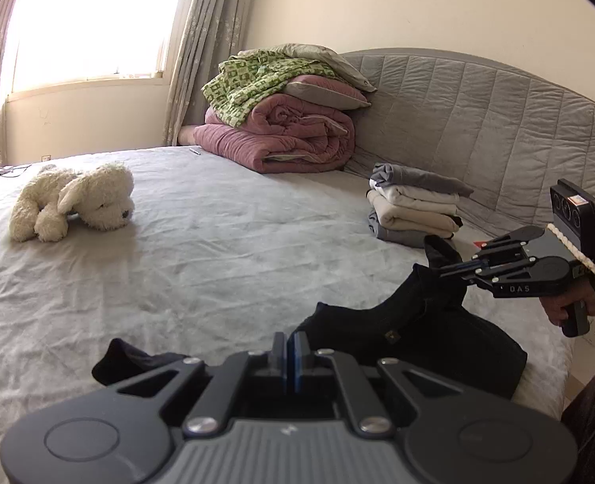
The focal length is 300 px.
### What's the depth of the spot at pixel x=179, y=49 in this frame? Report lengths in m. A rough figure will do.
Roughly 1.90 m from the viewpoint.

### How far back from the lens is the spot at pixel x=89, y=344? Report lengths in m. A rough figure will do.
I'd say 0.22 m.

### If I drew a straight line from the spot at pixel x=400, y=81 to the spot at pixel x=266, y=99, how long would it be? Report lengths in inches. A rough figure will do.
I'd say 24 in.

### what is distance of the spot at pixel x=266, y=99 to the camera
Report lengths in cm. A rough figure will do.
About 101 cm from the camera.

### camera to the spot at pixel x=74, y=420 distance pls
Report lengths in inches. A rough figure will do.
The spot at pixel x=74, y=420 sits about 2 in away.

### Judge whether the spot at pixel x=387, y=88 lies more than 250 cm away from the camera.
no

